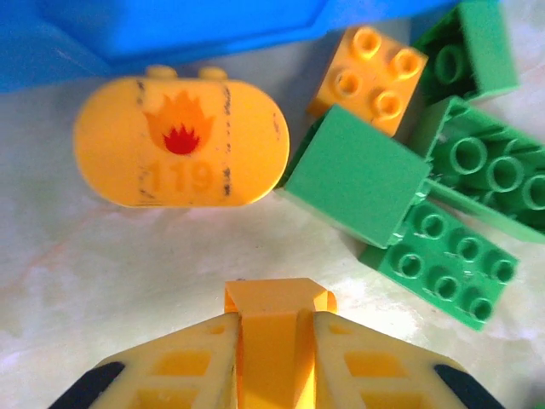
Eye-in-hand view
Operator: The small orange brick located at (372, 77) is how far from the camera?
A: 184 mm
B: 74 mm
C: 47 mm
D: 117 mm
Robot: D
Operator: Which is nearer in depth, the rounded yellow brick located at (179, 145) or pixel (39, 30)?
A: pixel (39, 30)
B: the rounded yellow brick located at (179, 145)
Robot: A
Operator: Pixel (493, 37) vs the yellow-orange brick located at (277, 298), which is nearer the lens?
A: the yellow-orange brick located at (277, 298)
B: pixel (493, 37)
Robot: A
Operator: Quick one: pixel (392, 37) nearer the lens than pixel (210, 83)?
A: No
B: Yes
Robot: A
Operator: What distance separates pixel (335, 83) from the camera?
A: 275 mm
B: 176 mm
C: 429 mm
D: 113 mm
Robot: D
